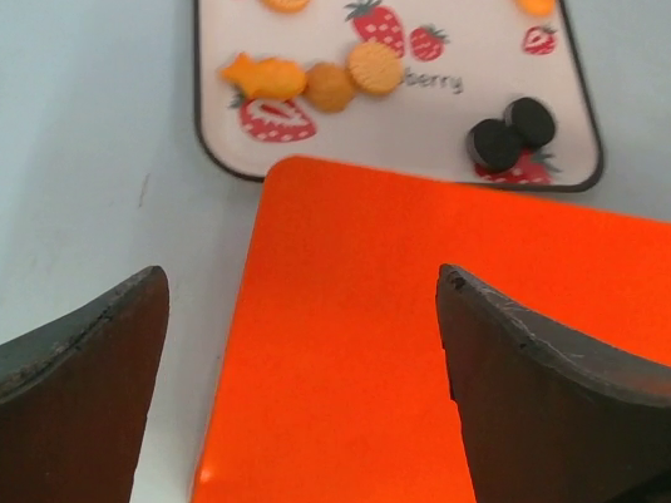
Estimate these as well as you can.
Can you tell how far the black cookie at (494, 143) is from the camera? 44.5 cm or so.
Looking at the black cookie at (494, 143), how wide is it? I'd put it at 4.5 cm.
